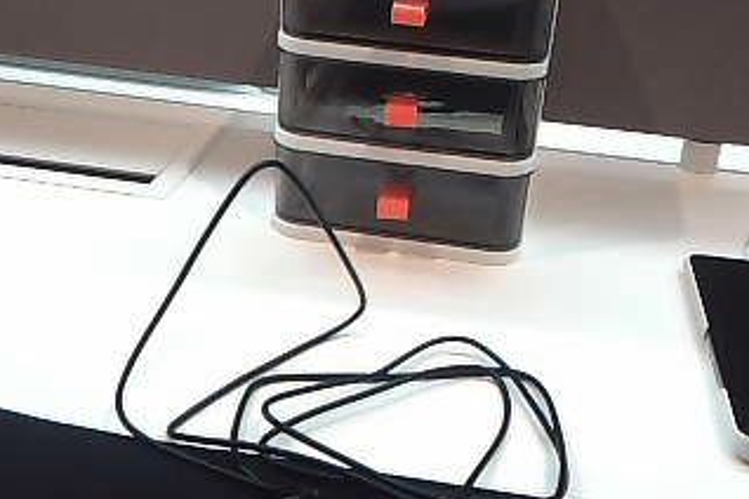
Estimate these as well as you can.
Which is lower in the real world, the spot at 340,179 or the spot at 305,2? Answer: It's the spot at 340,179.
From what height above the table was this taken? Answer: It's 24.8 centimeters up.
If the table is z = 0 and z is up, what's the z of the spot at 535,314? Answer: Its height is 0.0 centimeters.
